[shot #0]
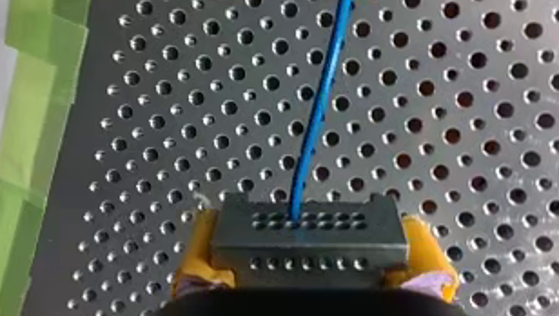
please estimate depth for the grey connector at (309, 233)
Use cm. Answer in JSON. {"value_cm": 11.8}
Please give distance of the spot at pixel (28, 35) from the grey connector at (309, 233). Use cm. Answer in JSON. {"value_cm": 27.6}
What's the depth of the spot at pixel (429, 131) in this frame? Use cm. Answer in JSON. {"value_cm": 28.4}
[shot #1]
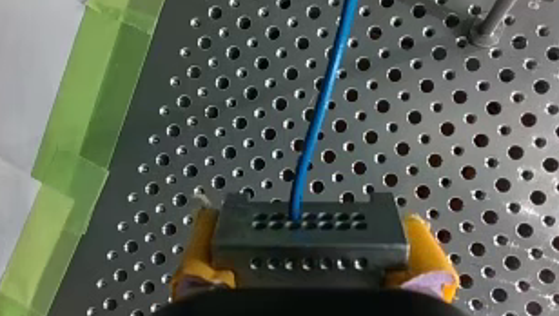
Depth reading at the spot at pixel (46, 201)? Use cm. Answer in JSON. {"value_cm": 37.3}
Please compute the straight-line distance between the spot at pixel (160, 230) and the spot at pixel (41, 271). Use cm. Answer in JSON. {"value_cm": 9.0}
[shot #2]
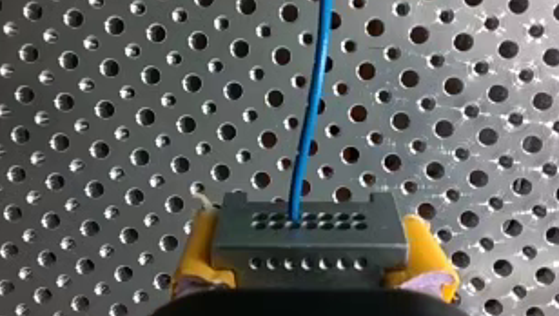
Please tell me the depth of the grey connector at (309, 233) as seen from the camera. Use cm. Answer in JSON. {"value_cm": 12.3}
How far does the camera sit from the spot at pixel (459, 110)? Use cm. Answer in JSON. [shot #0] {"value_cm": 27.8}
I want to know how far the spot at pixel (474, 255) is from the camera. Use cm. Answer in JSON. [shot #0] {"value_cm": 29.0}
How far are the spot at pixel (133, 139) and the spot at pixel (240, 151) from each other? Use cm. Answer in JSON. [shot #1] {"value_cm": 7.3}
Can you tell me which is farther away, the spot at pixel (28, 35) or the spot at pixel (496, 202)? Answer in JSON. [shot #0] {"value": "spot at pixel (28, 35)"}
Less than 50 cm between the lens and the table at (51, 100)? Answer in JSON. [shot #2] {"value": true}
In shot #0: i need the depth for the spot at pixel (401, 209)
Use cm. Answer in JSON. {"value_cm": 29.5}
